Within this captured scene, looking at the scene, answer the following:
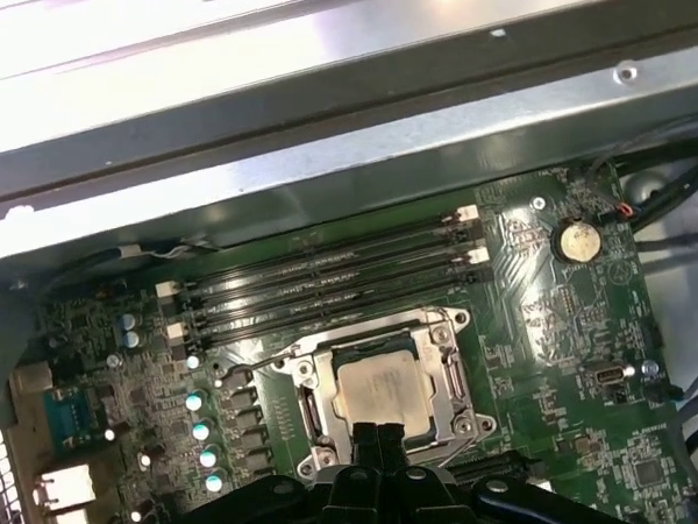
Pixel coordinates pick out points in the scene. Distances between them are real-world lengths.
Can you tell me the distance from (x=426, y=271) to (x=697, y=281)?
0.494 ft

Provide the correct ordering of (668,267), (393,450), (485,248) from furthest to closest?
(668,267) → (485,248) → (393,450)

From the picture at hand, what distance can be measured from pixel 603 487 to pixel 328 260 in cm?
18.1

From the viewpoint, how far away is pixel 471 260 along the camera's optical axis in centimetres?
21.9

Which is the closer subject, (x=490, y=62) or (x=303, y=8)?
(x=490, y=62)

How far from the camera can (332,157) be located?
0.279ft

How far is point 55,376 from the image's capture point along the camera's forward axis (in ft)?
0.69

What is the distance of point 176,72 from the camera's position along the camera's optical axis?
0.855 ft

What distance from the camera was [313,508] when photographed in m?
0.11

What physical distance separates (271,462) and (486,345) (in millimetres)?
124

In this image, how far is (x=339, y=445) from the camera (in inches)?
8.82

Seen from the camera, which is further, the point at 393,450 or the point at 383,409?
the point at 383,409

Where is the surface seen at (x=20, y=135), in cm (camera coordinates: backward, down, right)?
(-25.8, -7.1, -18.6)

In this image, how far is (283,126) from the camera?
85mm

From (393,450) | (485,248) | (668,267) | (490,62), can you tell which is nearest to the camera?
(490,62)

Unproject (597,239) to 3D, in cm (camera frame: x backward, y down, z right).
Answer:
(-22.8, -1.1, 12.3)

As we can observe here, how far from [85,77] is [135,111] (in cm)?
3.5

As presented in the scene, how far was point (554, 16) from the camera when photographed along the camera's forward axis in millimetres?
84

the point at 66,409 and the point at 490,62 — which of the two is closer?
the point at 490,62

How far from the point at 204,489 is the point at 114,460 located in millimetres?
46

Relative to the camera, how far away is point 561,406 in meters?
0.23

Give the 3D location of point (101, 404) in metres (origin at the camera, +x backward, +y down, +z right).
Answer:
(-0.233, 0.073, -0.126)

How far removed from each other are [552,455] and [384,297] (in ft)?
0.39
